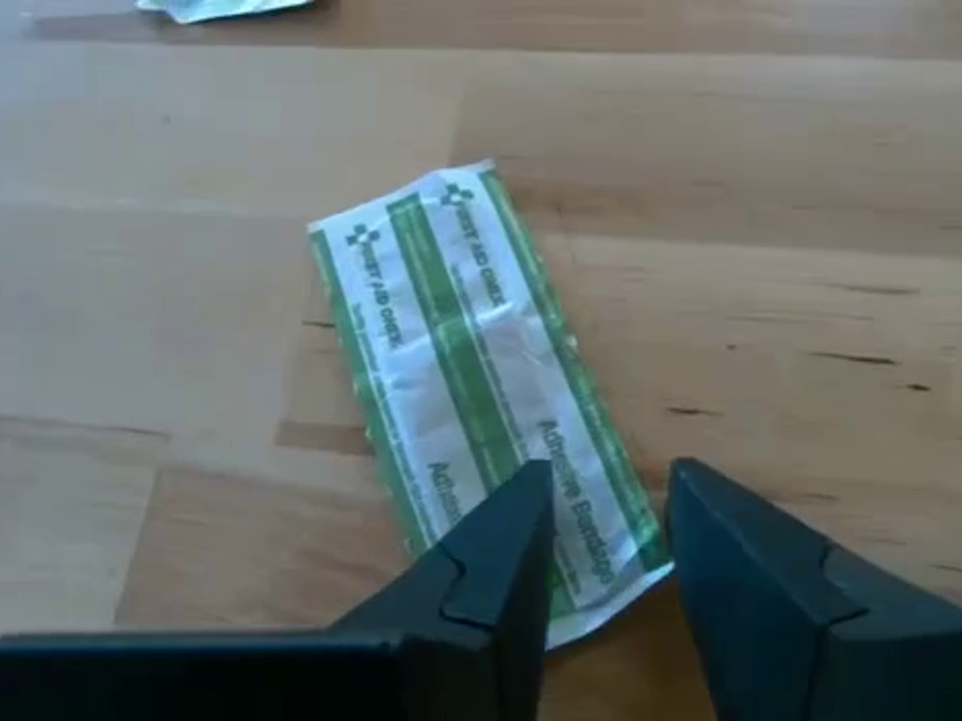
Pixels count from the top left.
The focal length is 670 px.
The forward offset of the green-and-white strip near <484, 391> from the gripper's fingertips along the gripper's axis is 1.2 cm.
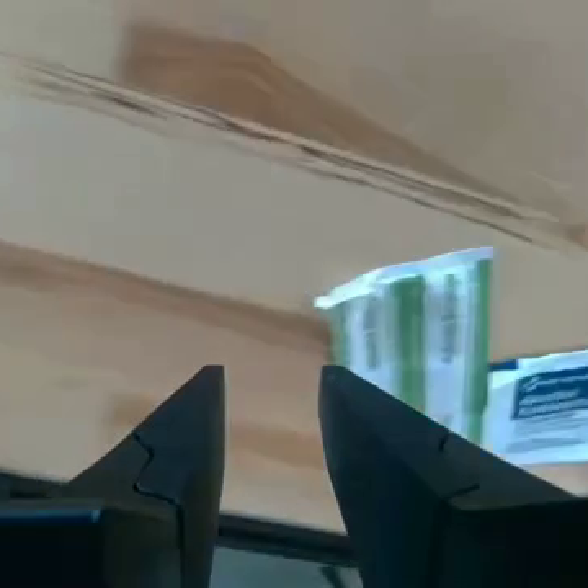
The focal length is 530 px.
The forward offset of the white printed packet from the gripper's fingertips along the gripper's axis is 4.5 cm.
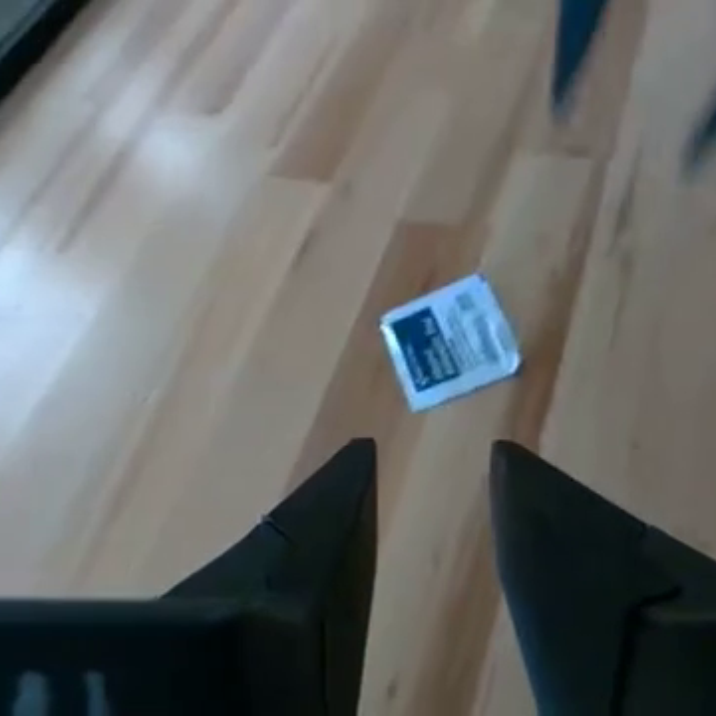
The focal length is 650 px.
The forward offset of the packet from the gripper's fingertips along the gripper's axis is 15.3 cm.
